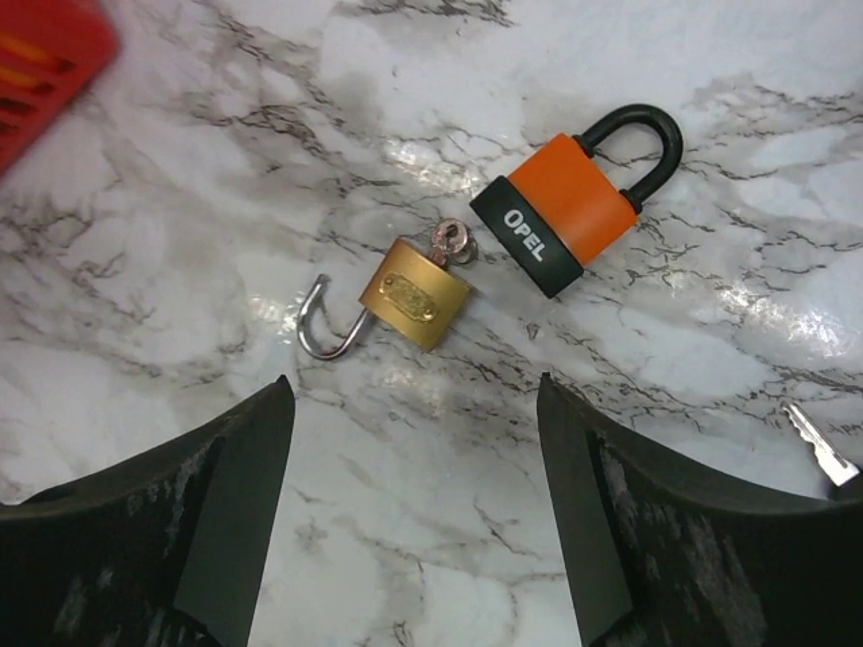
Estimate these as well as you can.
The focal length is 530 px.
Keeping the key at (840, 471) visible while masking the orange padlock at (556, 212), from which side of the image should a card slide in: left or right?
=> left
If the orange padlock at (556, 212) were packed so it is in the same image column as the key at (840, 471), would that mean pushing it left?
=> no
